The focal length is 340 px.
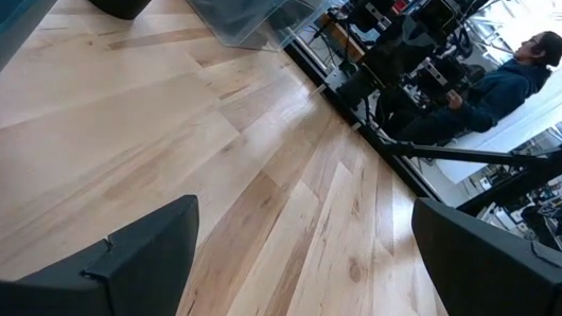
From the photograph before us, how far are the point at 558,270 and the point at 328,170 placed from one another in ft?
1.58

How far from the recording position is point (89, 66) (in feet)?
0.99

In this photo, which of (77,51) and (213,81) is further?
(213,81)

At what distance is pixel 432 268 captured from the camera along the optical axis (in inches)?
3.72

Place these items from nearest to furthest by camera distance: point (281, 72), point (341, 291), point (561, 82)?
1. point (341, 291)
2. point (281, 72)
3. point (561, 82)

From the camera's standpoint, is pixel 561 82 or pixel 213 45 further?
pixel 561 82

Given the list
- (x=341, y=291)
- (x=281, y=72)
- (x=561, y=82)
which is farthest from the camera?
(x=561, y=82)

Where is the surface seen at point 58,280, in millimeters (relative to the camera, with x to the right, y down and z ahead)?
(-38, 21, 58)

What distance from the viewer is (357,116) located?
80.6 cm

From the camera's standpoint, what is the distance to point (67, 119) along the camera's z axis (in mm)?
247

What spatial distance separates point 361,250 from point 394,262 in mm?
89

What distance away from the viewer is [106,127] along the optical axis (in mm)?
270

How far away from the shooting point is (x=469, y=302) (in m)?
0.08

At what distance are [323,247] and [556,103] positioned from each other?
15.136ft

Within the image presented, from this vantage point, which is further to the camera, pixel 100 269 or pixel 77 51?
pixel 77 51

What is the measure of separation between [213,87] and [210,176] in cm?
16.1

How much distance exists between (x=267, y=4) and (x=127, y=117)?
318mm

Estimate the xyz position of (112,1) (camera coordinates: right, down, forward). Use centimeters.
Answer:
(-18.0, -16.8, 36.6)

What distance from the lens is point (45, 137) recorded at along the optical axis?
8.78 inches

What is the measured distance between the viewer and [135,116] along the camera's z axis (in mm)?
304

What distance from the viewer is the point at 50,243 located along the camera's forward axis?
0.19 metres

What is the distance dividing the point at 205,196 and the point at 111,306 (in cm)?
24.4

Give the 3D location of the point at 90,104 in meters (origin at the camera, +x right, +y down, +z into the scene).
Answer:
(-0.152, -0.043, 0.273)
